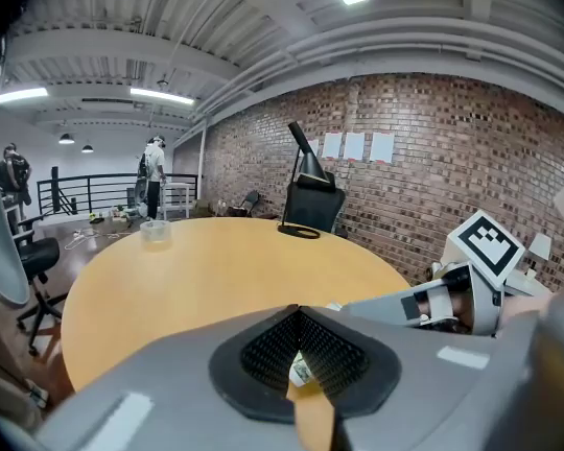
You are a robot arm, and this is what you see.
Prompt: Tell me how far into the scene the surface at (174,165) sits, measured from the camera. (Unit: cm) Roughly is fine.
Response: That's 516 cm.

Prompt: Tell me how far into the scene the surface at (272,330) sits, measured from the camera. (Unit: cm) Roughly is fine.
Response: That's 8 cm.

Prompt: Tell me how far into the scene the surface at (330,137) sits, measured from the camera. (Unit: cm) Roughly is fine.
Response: That's 165 cm.

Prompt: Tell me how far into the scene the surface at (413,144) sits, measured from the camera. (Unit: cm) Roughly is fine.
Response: That's 108 cm.

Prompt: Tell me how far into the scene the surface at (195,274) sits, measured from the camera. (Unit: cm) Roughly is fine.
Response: That's 36 cm.

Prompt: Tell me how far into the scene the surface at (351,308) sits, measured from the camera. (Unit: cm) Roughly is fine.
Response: That's 13 cm.

